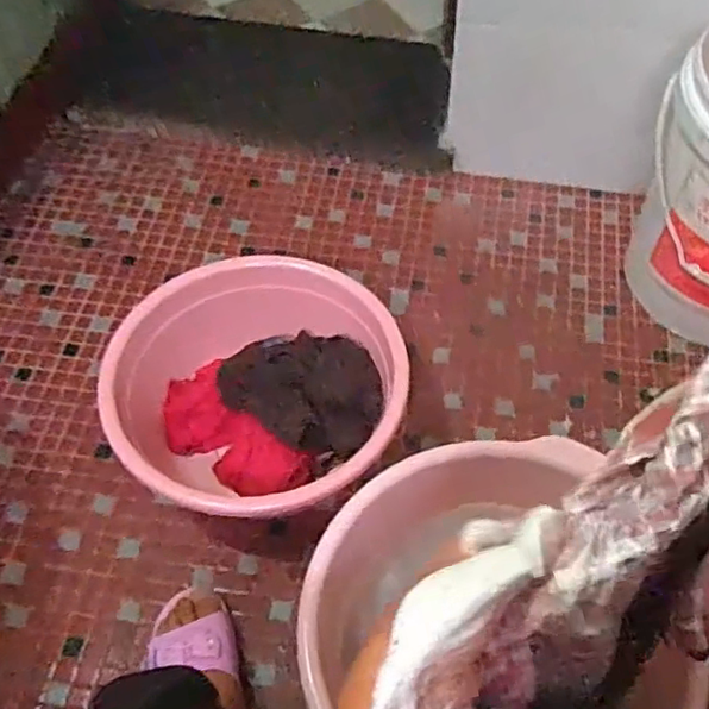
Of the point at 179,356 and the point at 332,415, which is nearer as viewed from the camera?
the point at 332,415

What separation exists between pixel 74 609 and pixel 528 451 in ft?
1.80

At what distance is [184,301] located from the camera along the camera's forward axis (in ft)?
3.05

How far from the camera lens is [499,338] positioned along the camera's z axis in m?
1.06

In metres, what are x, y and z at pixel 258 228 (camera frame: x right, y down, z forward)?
(-0.147, -0.193, 1.179)

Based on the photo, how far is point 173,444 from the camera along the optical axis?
925 millimetres

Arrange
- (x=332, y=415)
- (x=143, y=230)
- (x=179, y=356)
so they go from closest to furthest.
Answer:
(x=332, y=415), (x=179, y=356), (x=143, y=230)

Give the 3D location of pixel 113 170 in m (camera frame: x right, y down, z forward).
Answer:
(-0.387, -0.294, 1.252)

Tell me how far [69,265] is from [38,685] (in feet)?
2.01

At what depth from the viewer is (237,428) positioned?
36.29 inches

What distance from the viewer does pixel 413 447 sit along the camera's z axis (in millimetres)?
956

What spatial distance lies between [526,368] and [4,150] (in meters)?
0.82

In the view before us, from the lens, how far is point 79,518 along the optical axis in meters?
0.92

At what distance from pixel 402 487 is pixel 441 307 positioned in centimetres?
45.2

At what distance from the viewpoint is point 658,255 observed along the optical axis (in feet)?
3.27

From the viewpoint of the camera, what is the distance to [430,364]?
1032mm

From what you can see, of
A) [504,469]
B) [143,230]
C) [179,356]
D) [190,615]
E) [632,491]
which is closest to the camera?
[632,491]

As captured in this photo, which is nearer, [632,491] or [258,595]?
[632,491]

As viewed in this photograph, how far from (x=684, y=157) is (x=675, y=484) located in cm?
68.6

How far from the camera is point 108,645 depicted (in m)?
0.82

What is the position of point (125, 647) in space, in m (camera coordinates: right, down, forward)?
(-0.257, 0.331, 0.815)

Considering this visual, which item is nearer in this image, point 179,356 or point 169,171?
point 179,356

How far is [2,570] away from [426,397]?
0.56m
